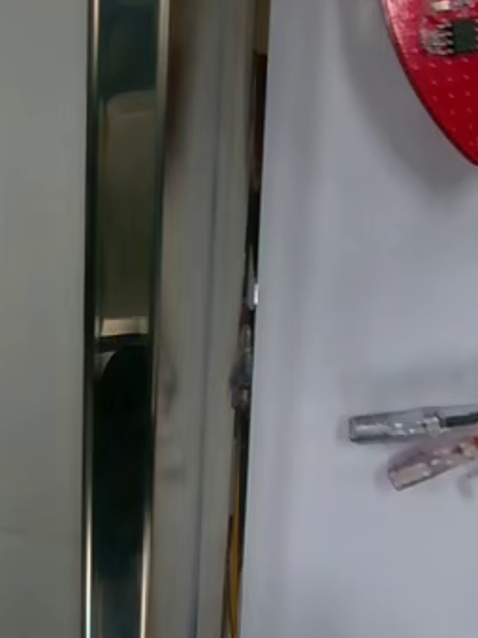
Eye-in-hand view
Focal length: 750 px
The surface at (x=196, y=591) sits 14 cm from the camera.
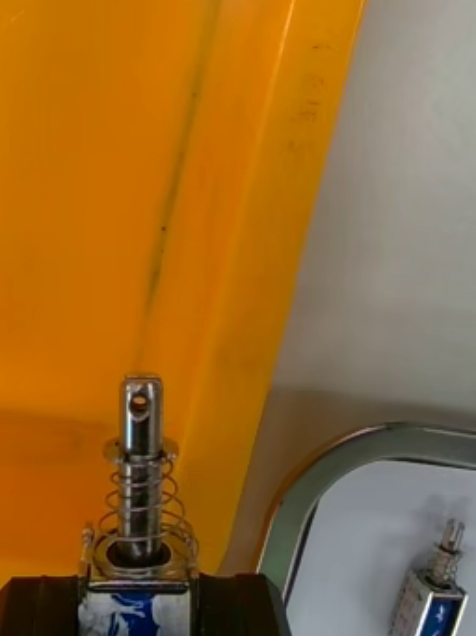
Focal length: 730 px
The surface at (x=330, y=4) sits 14 cm from the camera.
